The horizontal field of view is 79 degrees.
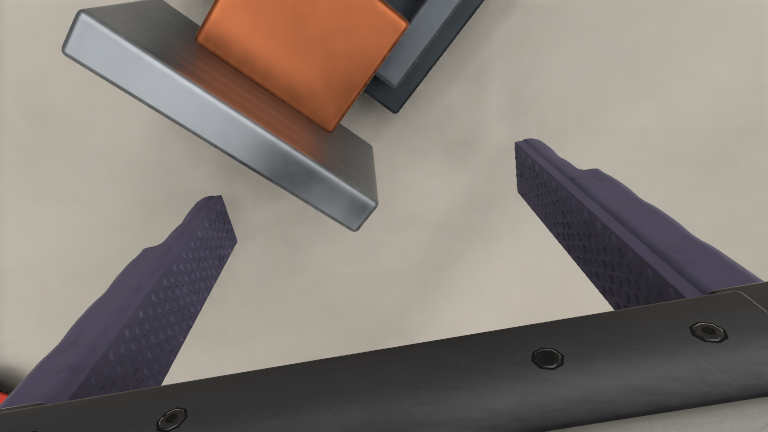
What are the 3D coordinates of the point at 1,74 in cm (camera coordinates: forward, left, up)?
(20.5, 16.8, 6.2)

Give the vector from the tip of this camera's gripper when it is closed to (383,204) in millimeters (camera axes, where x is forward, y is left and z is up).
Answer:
(38, -5, -4)

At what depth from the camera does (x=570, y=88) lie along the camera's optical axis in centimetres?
22.2

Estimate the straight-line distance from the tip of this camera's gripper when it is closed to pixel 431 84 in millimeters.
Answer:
59

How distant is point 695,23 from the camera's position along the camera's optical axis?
0.212 meters

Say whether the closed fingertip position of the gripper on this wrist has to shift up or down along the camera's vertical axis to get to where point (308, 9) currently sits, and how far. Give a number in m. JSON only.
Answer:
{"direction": "up", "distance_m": 0.053}

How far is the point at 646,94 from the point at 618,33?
0.114ft

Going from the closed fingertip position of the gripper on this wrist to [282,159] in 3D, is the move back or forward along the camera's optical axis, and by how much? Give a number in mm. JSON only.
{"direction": "back", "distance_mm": 70}

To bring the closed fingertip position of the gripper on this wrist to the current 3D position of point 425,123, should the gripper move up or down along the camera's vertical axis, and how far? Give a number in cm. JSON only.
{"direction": "up", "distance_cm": 3.5}

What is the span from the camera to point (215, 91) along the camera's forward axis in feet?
0.429

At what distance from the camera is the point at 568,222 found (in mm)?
152

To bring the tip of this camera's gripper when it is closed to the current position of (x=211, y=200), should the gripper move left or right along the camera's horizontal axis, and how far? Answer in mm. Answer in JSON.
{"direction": "left", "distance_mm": 68}

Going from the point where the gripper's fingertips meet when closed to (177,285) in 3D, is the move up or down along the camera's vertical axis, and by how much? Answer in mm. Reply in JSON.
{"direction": "down", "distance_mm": 33}

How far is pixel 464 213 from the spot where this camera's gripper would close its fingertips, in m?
0.066

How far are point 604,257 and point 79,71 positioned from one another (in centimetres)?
22.4

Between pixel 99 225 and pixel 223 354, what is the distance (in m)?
0.105

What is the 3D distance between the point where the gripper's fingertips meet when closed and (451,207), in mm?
59

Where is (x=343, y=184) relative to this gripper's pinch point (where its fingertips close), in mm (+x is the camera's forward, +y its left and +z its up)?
(-65, 7, -1)

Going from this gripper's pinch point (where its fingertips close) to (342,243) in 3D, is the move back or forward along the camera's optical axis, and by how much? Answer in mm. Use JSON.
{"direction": "forward", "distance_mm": 48}

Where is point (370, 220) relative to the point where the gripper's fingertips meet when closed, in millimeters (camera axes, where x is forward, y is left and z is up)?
(42, 2, -13)
